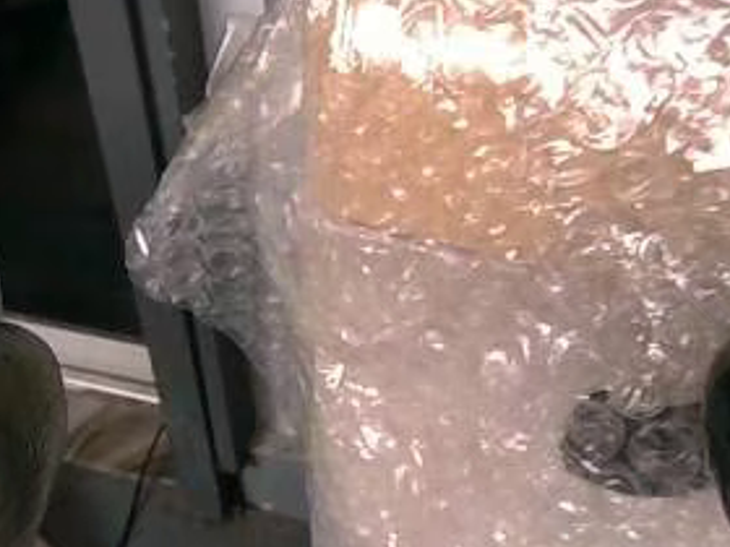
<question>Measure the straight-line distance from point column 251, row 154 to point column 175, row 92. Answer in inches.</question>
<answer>25.1 in</answer>
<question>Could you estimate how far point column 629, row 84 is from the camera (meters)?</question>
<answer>0.124 m</answer>
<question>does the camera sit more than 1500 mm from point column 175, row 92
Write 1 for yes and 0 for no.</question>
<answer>0</answer>
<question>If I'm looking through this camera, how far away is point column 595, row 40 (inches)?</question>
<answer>4.9 in</answer>
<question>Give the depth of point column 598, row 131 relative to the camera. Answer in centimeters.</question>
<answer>12.8 cm</answer>
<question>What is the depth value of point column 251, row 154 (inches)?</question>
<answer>7.0 in</answer>
